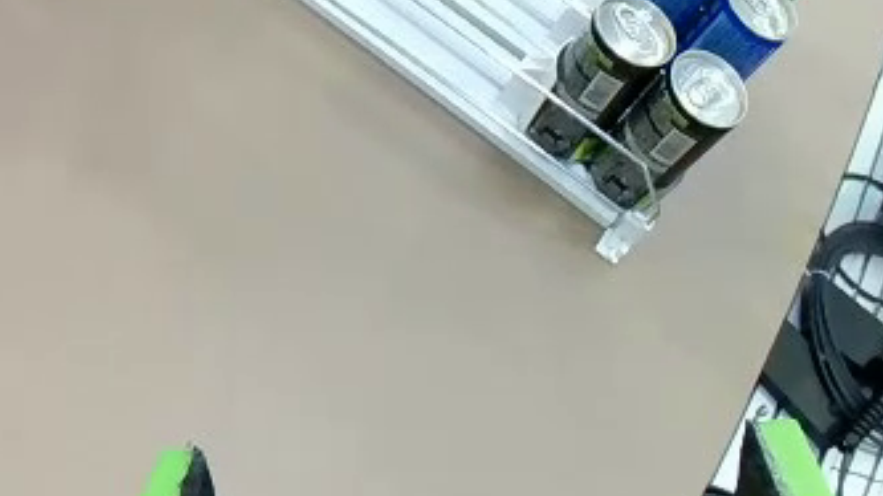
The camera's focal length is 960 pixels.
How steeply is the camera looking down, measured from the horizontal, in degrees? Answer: 60
